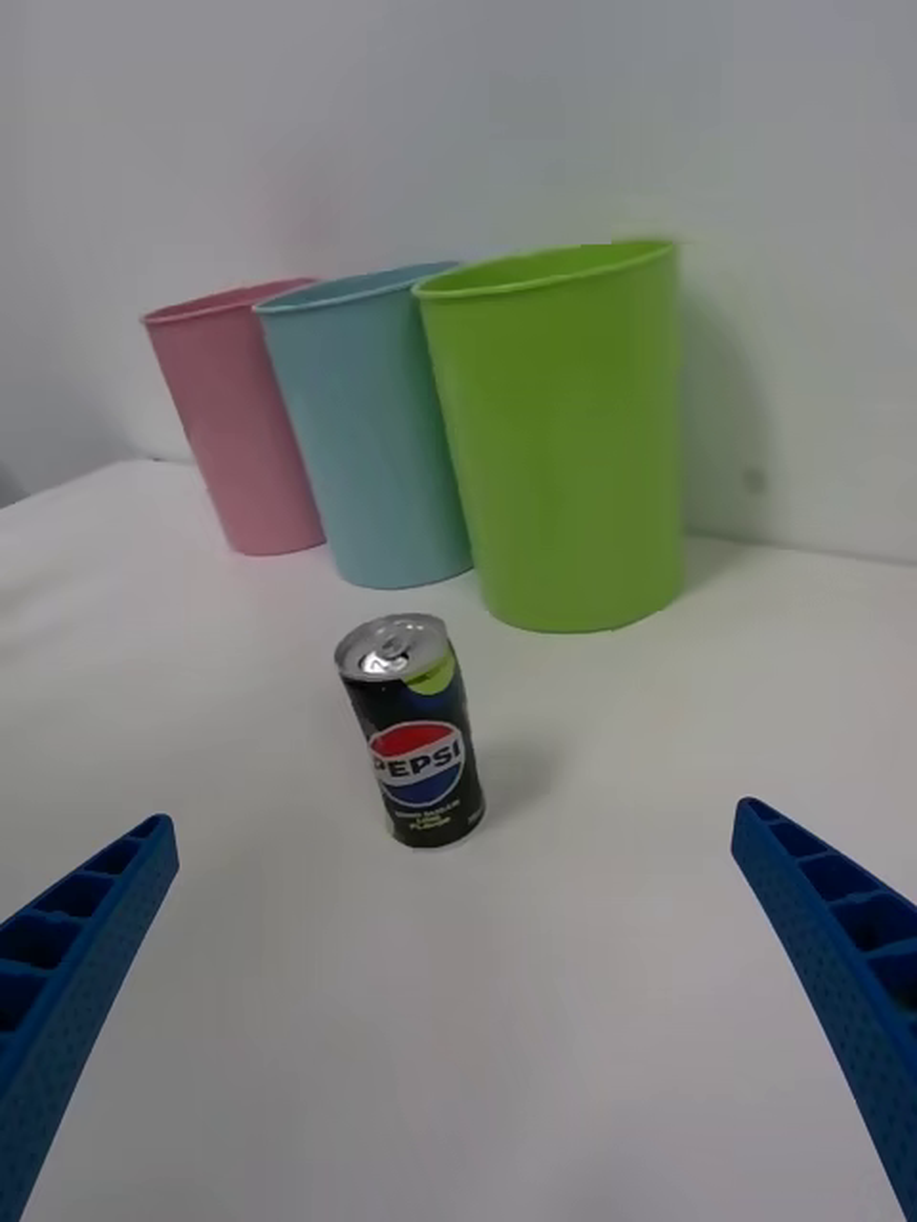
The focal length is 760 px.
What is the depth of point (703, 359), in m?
0.521
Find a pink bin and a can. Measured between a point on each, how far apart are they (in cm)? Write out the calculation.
Pink bin: at (218, 367), depth ~ 61.9 cm
Can: at (405, 690), depth ~ 31.5 cm
Offset across the image ~ 29.3 cm
Depth offset = 61.9 - 31.5 = 30.4 cm
Distance = sqrt(offset across the image**2 + depth offset**2) = sqrt(29.3**2 + 30.4**2) = 42.2 cm
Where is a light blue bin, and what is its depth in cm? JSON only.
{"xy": [354, 379], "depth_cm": 51.9}
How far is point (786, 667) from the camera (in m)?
0.432
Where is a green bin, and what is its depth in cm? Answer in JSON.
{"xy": [562, 405], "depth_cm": 42.5}
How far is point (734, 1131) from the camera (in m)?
0.235
